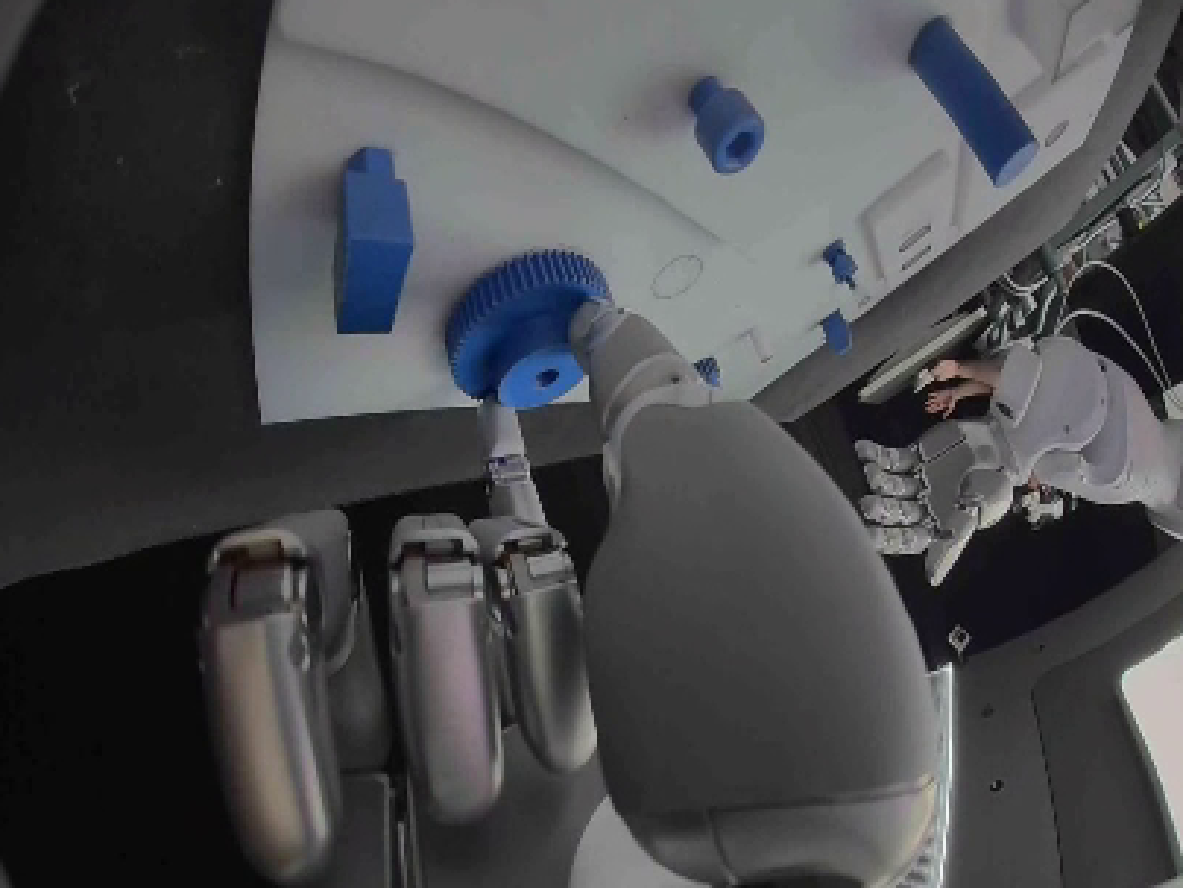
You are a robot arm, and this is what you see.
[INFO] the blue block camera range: 2 inches
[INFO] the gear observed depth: 5 inches
